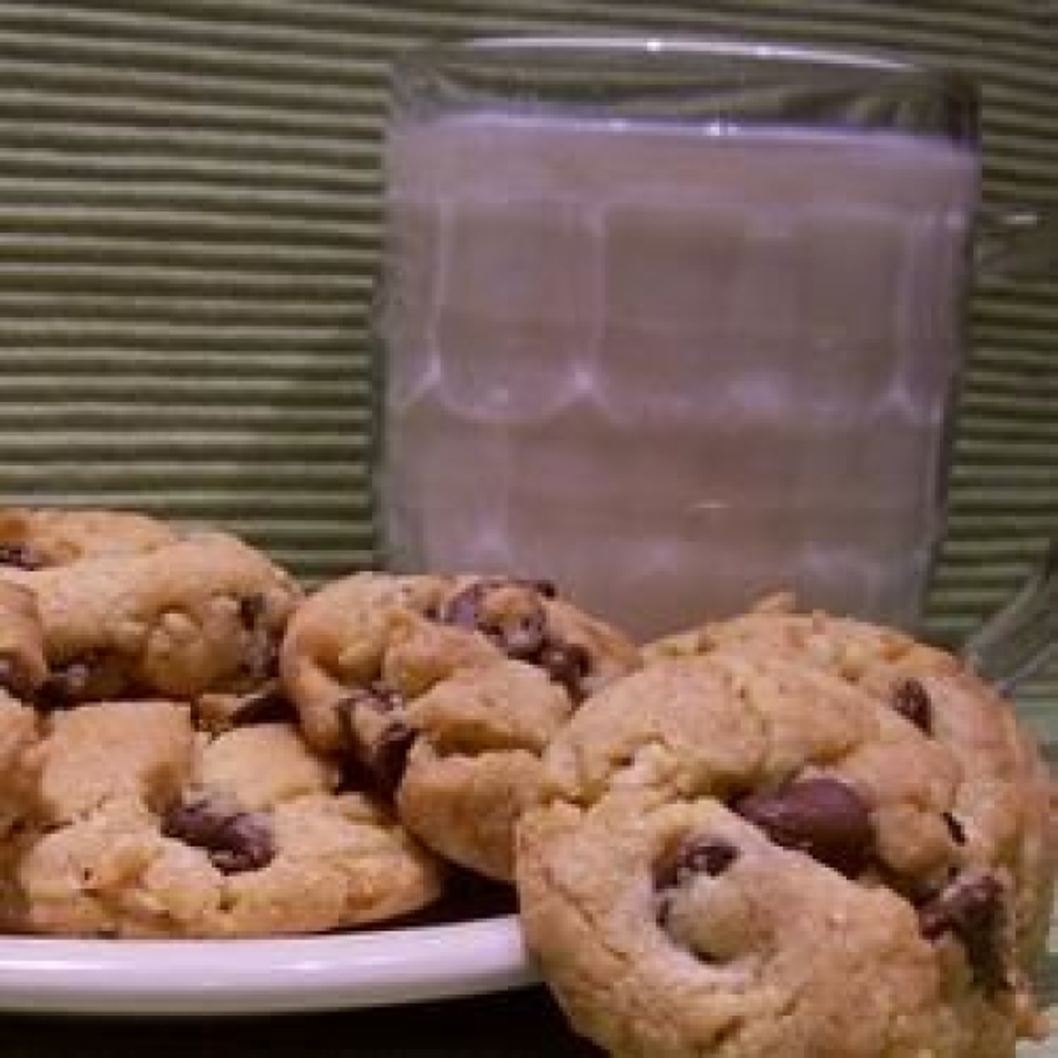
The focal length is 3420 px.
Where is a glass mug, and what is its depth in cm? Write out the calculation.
Pixel: (678, 320)
Edges: (387, 203), (1043, 589)
Apparent size = √((1043 − 387)² + (589 − 203)²) = 761 px
True size ≈ 11.0 cm
Depth = focal length × true size / apparent size = 3420 × 11.0 / 761 = 49.4 cm
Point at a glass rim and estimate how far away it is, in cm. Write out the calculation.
Pixel: (704, 50)
Edges: (408, 50), (974, 81)
Apparent size = √((974 − 408)² + (81 − 50)²) = 567 px
True size ≈ 8.2 cm
Depth = focal length × true size / apparent size = 3420 × 8.2 / 567 = 49.5 cm
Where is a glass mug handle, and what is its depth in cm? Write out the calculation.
Pixel: (1039, 593)
Edges: (1018, 208), (1018, 681)
Apparent size = 681 − 208 = 473 px
True size ≈ 7.3 cm
Depth = focal length × true size / apparent size = 3420 × 7.3 / 473 = 52.8 cm
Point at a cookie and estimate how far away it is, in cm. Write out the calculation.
Pixel: (771, 871)
Edges: (528, 813), (1014, 935)
Apparent size = √((1014 − 528)² + (935 − 813)²) = 501 px
True size ≈ 5.7 cm
Depth = focal length × true size / apparent size = 3420 × 5.7 / 501 = 38.9 cm
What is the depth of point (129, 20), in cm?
55.0
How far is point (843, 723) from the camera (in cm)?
40.5
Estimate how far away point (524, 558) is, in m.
0.502
